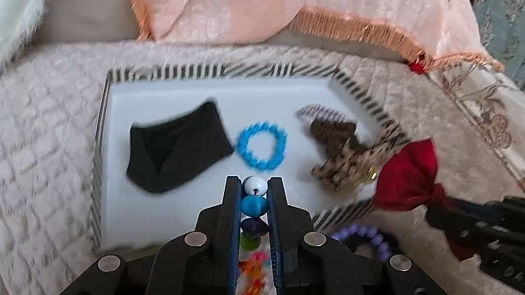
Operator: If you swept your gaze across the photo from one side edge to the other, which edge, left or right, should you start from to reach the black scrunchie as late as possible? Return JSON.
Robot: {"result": "right"}
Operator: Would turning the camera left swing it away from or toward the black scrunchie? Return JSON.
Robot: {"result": "toward"}
